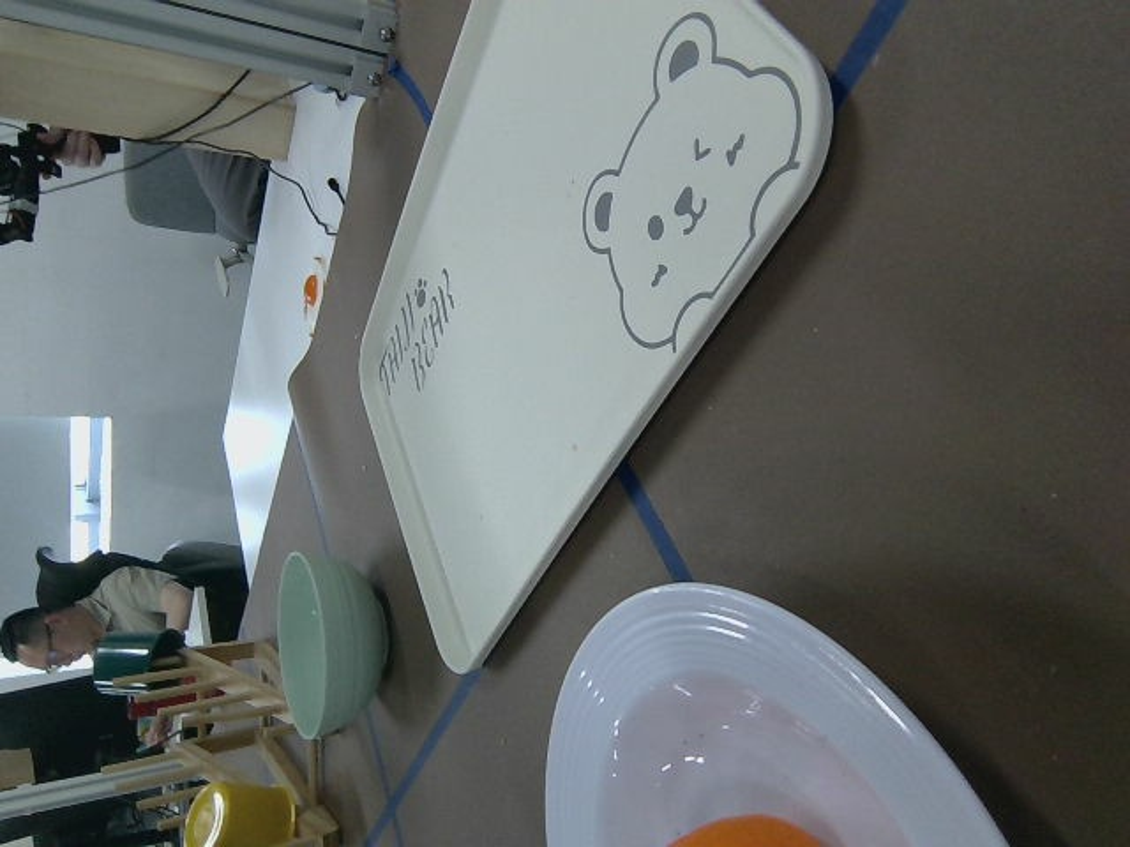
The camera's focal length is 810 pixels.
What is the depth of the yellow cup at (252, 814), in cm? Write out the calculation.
Actual size ≈ 8.9 cm
Endpoints: (188, 814), (293, 814)
Size in the image = 293 - 188 = 105 px
Depth = focal length · actual size / size in the image = 810 · 8.9 / 105 = 68.7 cm
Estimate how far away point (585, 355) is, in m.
0.37
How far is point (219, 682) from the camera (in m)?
0.83
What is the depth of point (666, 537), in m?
0.33
